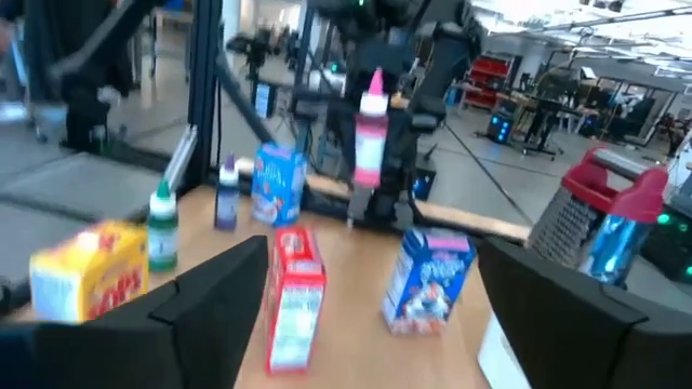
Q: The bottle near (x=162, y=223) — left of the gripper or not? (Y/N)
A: Y
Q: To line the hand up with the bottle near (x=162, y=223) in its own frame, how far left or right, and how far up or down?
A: 0.222 m left and 0.121 m down
